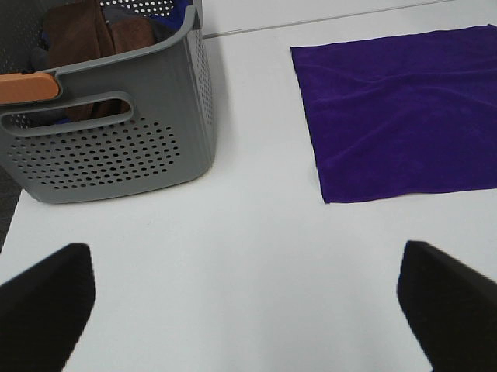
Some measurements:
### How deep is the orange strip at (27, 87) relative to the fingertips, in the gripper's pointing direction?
22.9 centimetres

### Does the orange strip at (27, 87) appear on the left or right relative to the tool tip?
Left

